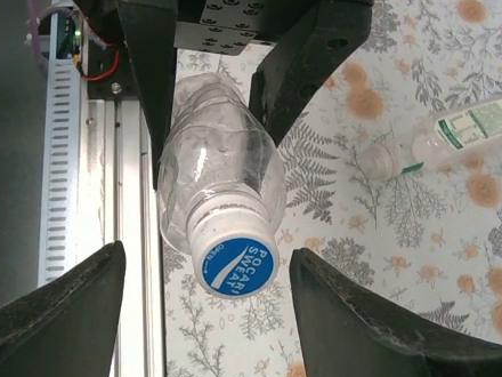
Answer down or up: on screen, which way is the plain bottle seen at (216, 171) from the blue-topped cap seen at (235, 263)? up
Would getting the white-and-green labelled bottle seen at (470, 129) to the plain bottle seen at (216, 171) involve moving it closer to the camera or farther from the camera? closer
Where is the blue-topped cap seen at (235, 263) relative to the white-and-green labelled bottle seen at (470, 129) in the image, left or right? left
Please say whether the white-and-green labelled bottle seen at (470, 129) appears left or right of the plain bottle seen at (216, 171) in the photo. right
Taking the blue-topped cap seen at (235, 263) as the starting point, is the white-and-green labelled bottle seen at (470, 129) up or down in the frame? up
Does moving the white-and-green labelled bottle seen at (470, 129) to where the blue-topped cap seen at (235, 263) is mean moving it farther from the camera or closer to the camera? closer
